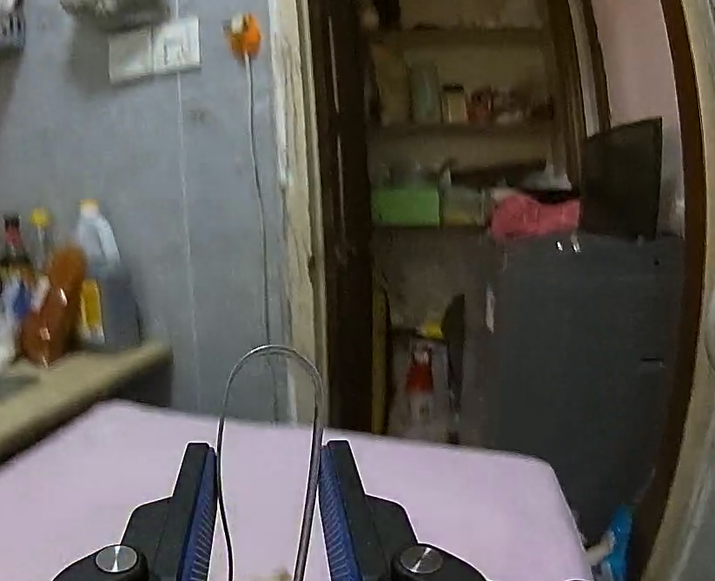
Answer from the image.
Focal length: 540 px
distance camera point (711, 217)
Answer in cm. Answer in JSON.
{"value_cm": 74.7}
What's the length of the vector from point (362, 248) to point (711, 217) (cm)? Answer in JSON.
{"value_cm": 110.3}
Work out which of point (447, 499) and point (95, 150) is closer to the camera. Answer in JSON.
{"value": "point (447, 499)"}
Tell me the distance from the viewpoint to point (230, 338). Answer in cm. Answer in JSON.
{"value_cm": 85.9}
